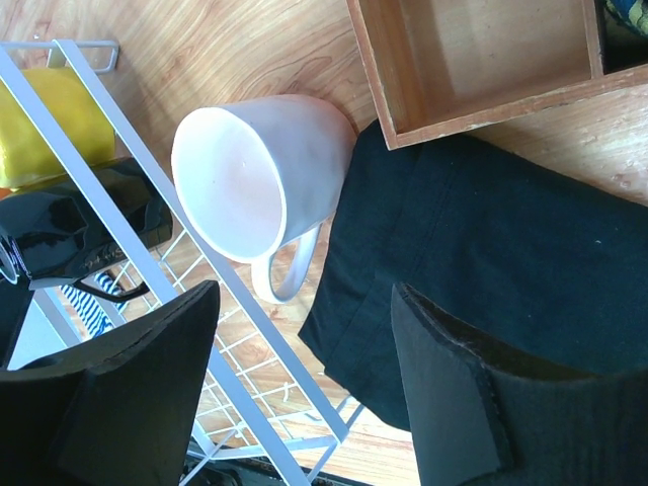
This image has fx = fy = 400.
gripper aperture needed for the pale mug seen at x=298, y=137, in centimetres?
About 10.1 centimetres.
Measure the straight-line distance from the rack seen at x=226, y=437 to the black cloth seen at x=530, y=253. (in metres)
About 0.450 metres.
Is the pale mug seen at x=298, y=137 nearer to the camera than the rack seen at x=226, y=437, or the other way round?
The pale mug.
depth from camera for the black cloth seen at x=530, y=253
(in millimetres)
About 192 millimetres.
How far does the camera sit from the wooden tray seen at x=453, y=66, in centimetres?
About 20.5 centimetres.
